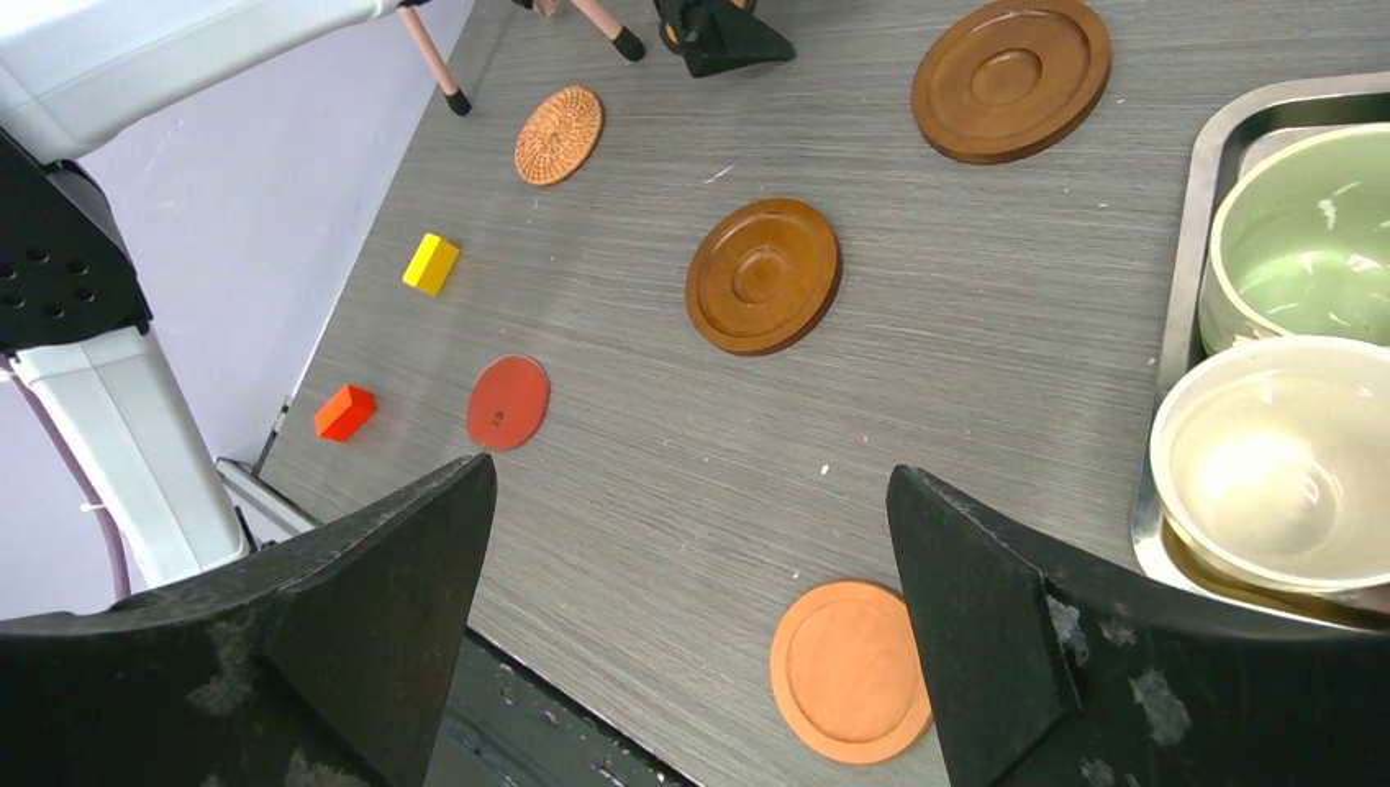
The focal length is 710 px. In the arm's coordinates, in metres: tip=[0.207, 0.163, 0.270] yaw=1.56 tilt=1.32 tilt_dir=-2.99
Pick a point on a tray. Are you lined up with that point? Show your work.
Tray: at (1285, 113)
Going straight down, the gripper lands at: (958, 598)
Error right in the image ≈ 0.184 m
Error up in the image ≈ 0.215 m
Image right, in the arm's axes = (cos(yaw), sin(yaw)) = (cos(1.56), sin(1.56)) = (0.011, 1.000)
Image up, in the arm's axes = (-sin(yaw), cos(yaw)) = (-1.000, 0.011)
Move = error right × image right + error up × image up = 0.184 × (0.011, 1.000) + 0.215 × (-1.000, 0.011) = (-0.213, 0.186) m
New position = tip + move = (0.207, 0.163) + (-0.213, 0.186) = (-0.006, 0.349) m
Length of the move = √((-0.213)² + 0.186²) = 0.283 m
Lined up (within 0.02 m)? 0.283 ≥ 0.02, so no
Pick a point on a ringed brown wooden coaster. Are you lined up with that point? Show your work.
Ringed brown wooden coaster: at (1015, 66)
Going straight down, the gripper lands at: (958, 598)
Error right in the image ≈ 0.076 m
Error up in the image ≈ 0.302 m
Image right, in the arm's axes = (cos(yaw), sin(yaw)) = (cos(1.56), sin(1.56)) = (0.011, 1.000)
Image up, in the arm's axes = (-sin(yaw), cos(yaw)) = (-1.000, 0.011)
Move = error right × image right + error up × image up = 0.076 × (0.011, 1.000) + 0.302 × (-1.000, 0.011) = (-0.301, 0.079) m
New position = tip + move = (0.207, 0.163) + (-0.301, 0.079) = (-0.094, 0.242) m
Length of the move = √((-0.301)² + 0.079²) = 0.311 m
Lined up (within 0.02 m)? 0.311 ≥ 0.02, so no
